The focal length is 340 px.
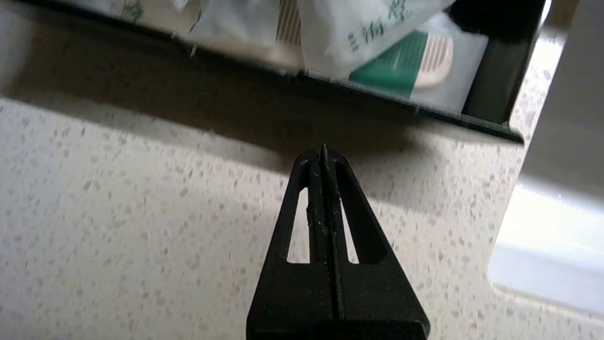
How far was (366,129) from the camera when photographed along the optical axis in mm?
179

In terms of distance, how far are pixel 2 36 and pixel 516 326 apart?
12.40 inches

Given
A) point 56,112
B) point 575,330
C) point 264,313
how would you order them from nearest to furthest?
1. point 264,313
2. point 56,112
3. point 575,330

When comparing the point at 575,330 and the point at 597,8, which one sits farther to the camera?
the point at 597,8

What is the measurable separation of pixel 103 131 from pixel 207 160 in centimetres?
5.5

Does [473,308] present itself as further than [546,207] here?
No

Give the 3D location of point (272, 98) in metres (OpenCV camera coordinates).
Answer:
(-0.015, -0.037, 0.174)

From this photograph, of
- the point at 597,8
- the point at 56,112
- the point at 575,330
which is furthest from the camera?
the point at 597,8

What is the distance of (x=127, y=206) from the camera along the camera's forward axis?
0.568 feet

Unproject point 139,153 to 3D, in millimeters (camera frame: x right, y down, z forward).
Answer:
(-84, -8, 171)

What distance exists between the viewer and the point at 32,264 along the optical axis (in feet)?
0.567

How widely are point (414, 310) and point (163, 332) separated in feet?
0.522

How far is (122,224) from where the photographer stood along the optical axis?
6.85 inches

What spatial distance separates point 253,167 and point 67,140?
96 millimetres

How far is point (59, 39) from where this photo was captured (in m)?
0.164

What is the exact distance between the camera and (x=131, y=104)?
0.555 feet

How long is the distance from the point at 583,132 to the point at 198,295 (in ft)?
1.200

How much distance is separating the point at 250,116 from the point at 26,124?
0.373 ft

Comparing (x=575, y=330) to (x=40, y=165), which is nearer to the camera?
(x=40, y=165)

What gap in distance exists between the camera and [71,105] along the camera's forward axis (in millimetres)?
167

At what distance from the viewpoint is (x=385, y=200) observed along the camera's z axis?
0.183 m

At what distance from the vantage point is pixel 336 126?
0.178 m

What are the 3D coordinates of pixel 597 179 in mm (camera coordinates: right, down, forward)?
(282, 9, 327)
